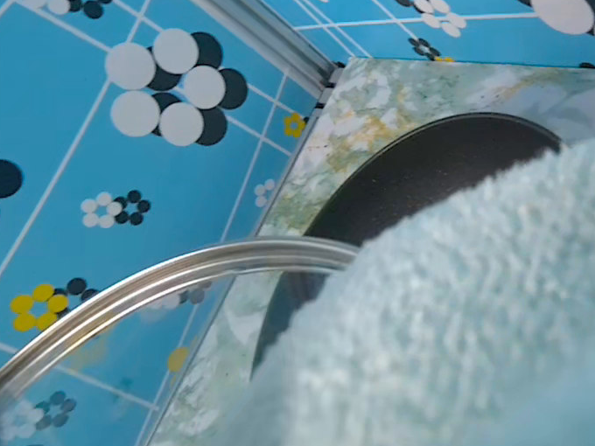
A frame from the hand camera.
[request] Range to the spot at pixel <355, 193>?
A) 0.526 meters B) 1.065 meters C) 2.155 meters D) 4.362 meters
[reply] A) 0.526 meters
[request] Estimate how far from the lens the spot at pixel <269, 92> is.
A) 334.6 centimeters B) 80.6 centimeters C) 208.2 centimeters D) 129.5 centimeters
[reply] B) 80.6 centimeters
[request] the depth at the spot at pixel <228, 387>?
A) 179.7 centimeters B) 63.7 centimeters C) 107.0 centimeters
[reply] B) 63.7 centimeters
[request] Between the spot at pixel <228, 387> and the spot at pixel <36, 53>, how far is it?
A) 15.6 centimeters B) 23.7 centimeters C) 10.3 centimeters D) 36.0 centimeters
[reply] D) 36.0 centimeters
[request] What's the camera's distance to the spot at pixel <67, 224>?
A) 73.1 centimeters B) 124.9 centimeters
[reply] A) 73.1 centimeters
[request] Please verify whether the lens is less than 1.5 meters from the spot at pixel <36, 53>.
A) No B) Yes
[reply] B) Yes
